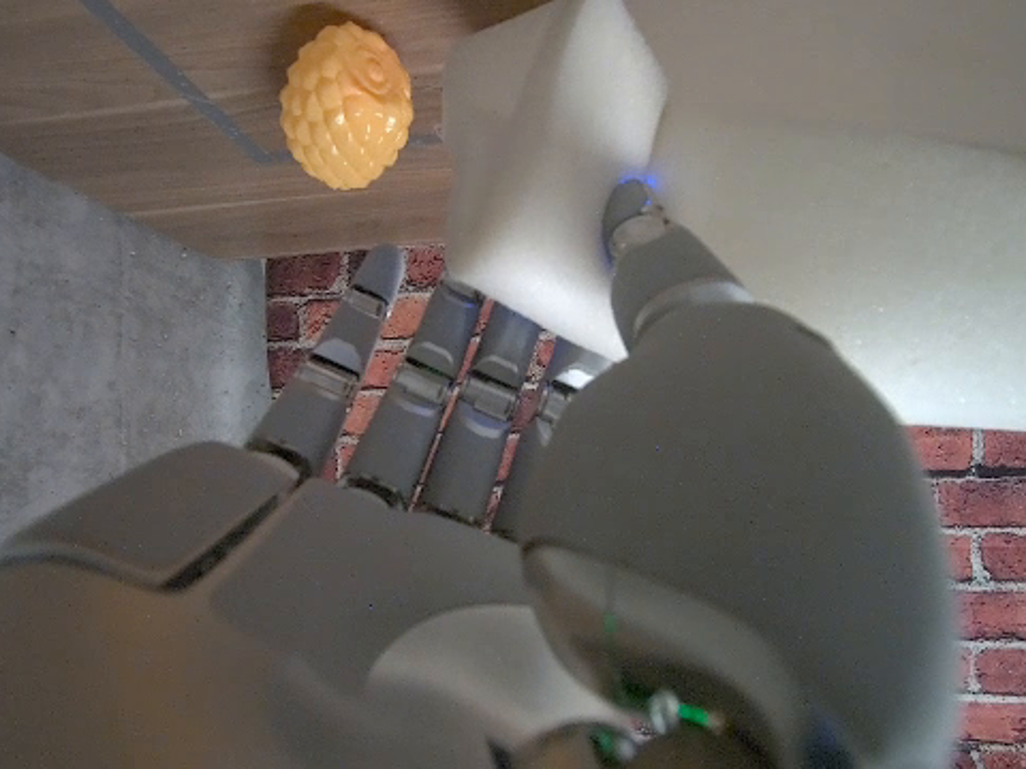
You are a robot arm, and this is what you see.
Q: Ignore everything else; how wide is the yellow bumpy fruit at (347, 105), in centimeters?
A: 9.4
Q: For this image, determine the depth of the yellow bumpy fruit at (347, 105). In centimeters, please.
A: 30.1
